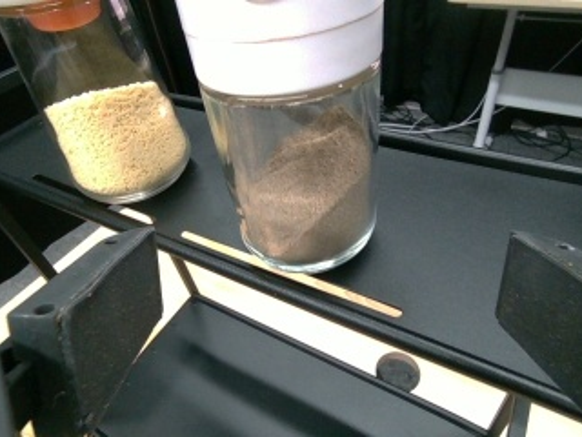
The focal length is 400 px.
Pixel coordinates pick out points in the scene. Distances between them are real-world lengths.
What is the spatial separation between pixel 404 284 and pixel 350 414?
28.8 cm

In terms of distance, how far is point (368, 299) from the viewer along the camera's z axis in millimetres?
151

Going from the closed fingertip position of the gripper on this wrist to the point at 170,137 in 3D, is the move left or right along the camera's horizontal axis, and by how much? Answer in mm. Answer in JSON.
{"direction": "left", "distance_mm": 71}

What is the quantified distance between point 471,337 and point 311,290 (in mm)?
57

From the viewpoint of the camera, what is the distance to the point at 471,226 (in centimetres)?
16.8

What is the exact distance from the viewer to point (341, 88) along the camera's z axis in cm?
10.9

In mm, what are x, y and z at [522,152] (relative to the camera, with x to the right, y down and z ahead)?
(1030, -295, 1738)

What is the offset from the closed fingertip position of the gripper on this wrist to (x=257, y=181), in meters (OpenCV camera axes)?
(-0.021, -0.021, 0.017)

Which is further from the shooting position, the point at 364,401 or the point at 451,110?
the point at 451,110

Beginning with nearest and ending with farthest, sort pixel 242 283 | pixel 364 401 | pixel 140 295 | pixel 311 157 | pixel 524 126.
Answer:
pixel 140 295 → pixel 311 157 → pixel 242 283 → pixel 364 401 → pixel 524 126

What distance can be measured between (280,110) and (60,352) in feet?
0.255

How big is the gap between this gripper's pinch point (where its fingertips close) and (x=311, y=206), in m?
0.023

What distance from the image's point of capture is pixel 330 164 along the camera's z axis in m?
0.123

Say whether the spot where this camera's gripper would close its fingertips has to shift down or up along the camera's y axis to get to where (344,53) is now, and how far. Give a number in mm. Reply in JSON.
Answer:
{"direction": "up", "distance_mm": 52}

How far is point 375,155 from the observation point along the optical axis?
0.456 feet

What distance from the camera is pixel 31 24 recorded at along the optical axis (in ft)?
0.500

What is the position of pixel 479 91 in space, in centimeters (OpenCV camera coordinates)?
(90.7, -60.9, 188.9)

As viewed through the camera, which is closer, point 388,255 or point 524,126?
point 388,255

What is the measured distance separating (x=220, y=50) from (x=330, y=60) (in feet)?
0.094

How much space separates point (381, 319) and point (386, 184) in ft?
0.268

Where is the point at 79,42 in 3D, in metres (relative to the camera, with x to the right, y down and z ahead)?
(-0.085, -0.071, 0.158)

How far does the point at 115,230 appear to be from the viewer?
0.191 m

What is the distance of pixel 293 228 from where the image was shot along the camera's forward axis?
138 millimetres

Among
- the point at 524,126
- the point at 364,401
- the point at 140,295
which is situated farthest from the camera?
the point at 524,126

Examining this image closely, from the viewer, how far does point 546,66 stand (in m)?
1.772

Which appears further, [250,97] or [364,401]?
[364,401]

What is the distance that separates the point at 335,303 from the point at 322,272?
0.019 m
